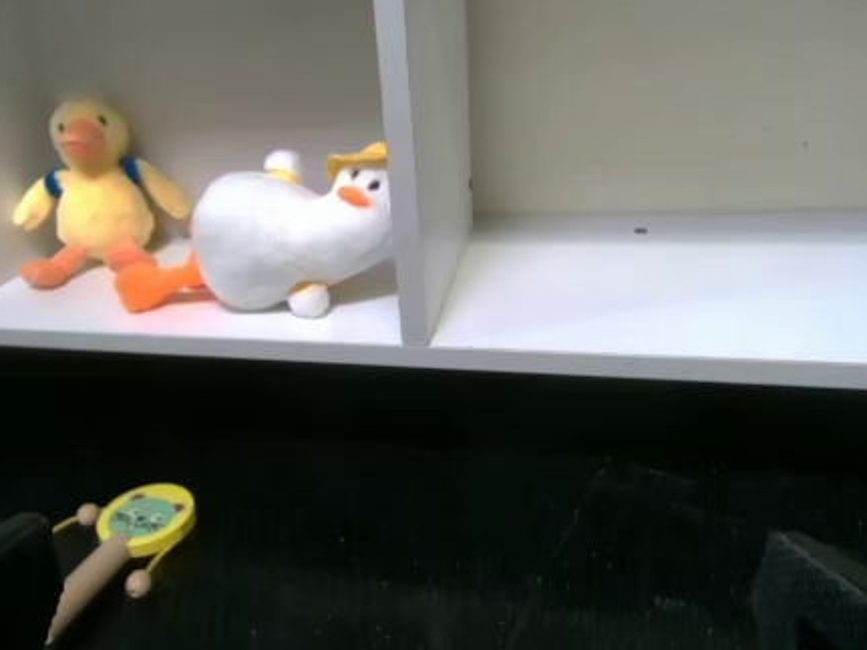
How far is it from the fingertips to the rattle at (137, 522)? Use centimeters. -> 27.6
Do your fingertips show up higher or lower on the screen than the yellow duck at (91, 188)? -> Lower
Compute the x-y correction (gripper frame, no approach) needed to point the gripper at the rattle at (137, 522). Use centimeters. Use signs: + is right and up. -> [-12.4, -17.3]
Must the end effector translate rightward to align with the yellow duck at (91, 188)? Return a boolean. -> False
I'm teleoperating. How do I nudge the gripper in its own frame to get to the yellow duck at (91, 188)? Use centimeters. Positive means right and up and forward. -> [-19.8, -5.3, 36.2]
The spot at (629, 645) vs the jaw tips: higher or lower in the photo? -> Lower
